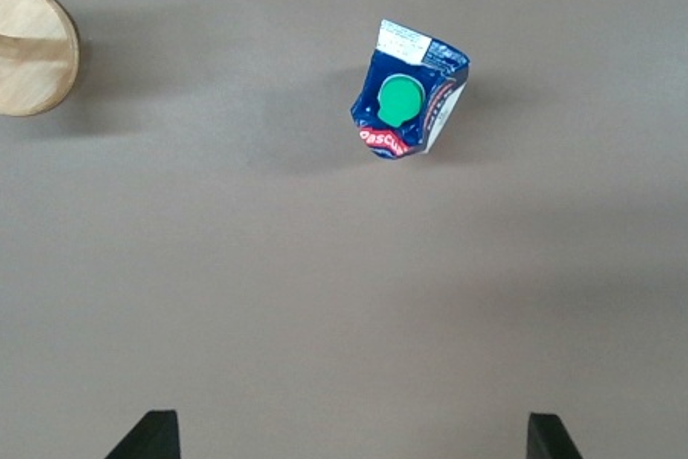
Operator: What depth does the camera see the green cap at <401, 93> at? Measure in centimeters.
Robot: Approximately 42.8 centimeters
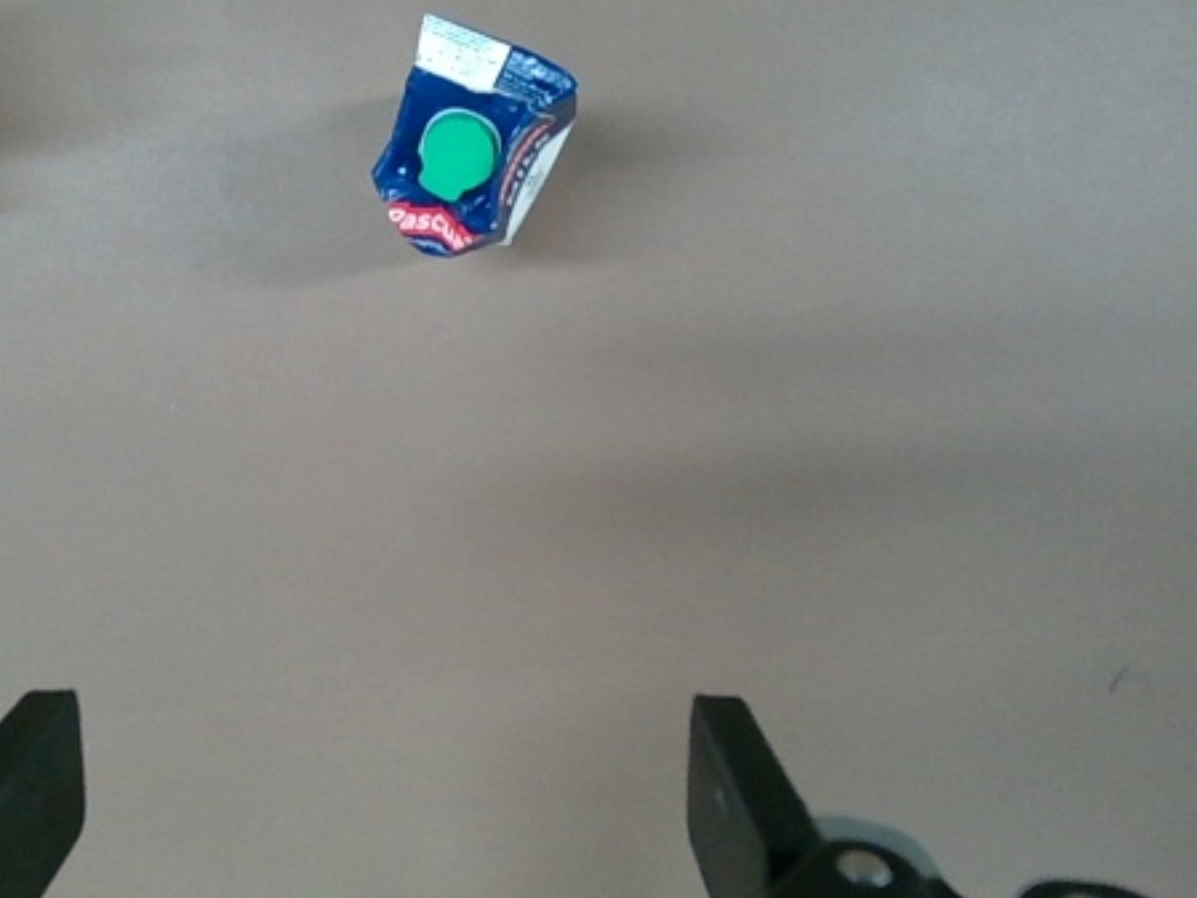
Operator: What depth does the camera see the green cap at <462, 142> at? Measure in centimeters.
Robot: Approximately 43.0 centimeters
